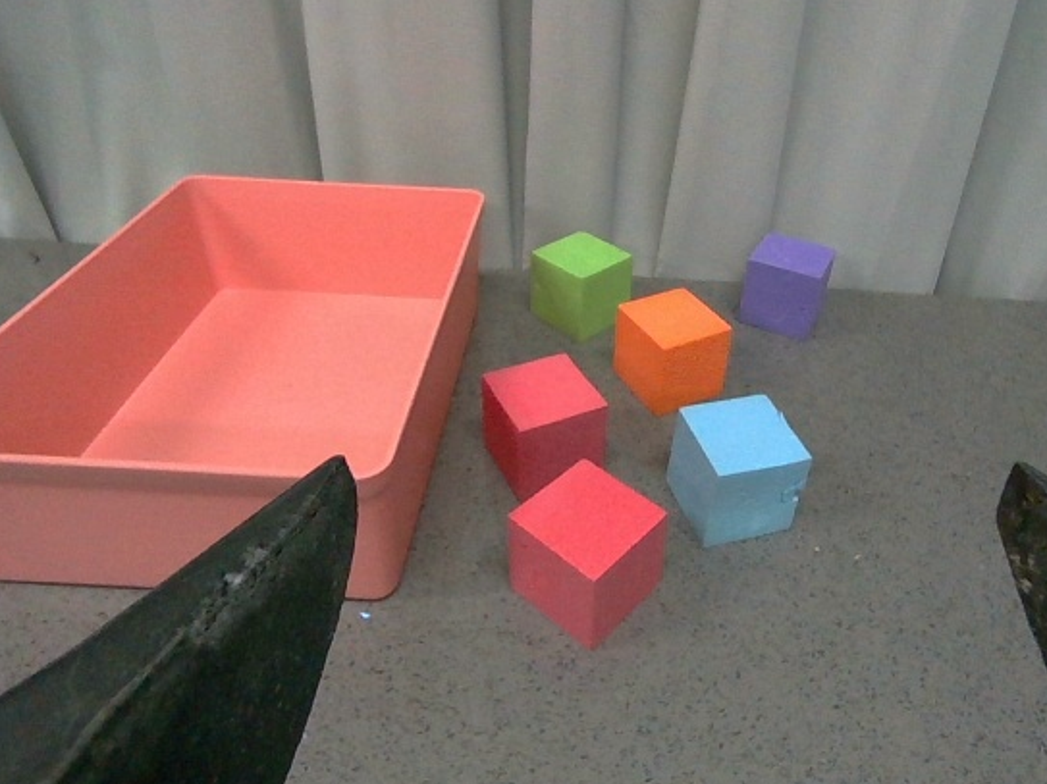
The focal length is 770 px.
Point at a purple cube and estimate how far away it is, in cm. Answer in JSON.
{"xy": [787, 268], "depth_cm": 62.8}
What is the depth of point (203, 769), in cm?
6.9
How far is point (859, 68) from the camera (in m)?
0.623
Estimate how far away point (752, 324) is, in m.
0.671
